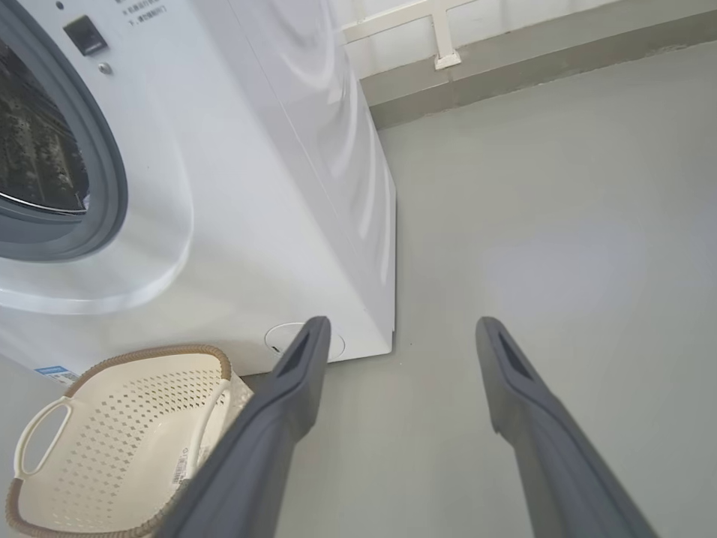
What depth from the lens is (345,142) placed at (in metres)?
0.469

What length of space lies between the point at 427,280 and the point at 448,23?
715mm

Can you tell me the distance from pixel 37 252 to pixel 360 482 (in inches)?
17.50

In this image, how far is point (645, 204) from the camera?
53.3 cm

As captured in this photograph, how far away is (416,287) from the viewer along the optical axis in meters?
0.594

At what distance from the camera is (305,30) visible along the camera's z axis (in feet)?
1.307

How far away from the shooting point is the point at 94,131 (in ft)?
1.023

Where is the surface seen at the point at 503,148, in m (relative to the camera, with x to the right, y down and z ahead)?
(0.314, -0.262, 0.778)

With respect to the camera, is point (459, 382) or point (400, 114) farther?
point (400, 114)

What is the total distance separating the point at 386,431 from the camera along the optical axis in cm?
45.3

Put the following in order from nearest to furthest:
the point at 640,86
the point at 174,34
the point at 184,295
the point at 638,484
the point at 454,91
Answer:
the point at 174,34, the point at 638,484, the point at 184,295, the point at 640,86, the point at 454,91

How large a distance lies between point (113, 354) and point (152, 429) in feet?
0.461

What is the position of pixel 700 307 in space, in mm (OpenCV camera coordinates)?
(408, 46, 401)

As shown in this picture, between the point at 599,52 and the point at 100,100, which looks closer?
the point at 100,100

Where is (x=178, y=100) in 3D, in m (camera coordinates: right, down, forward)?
(-0.127, -0.119, 0.269)

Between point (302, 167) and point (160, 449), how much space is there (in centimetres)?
50.3

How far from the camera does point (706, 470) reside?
0.304 meters

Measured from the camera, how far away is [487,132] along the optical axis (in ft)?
2.782

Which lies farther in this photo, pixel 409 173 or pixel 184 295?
pixel 409 173

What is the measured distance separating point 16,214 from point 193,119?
0.341 metres

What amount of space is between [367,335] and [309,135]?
250mm

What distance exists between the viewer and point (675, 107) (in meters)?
0.658

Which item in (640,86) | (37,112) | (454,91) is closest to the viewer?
(37,112)
